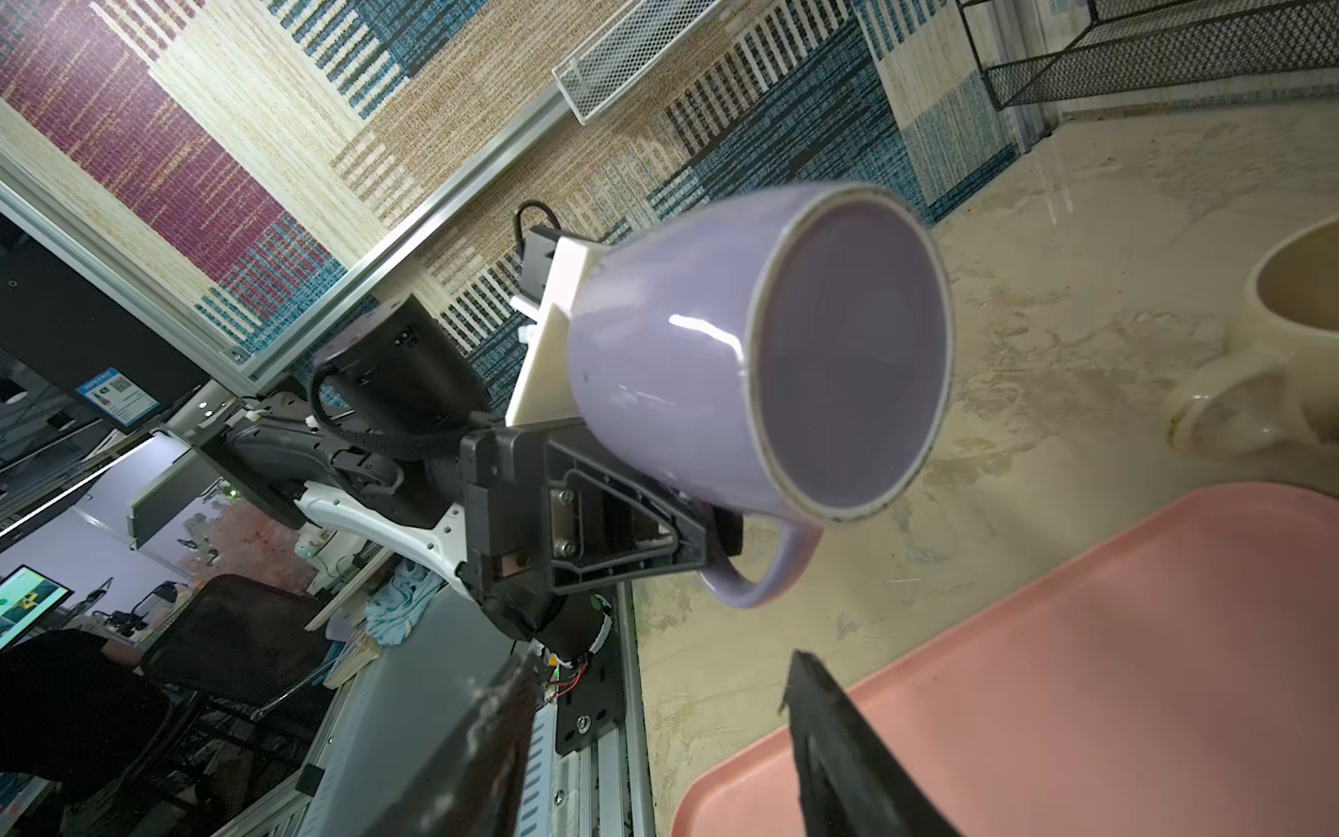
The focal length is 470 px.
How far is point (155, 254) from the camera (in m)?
0.561
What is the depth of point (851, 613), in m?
0.332
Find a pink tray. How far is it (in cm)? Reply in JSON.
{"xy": [1127, 704], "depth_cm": 21.9}
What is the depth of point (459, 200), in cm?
56.2
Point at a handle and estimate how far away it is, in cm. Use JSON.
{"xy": [736, 591], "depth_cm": 16.6}
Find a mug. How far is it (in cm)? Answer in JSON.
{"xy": [760, 338], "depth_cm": 9.2}
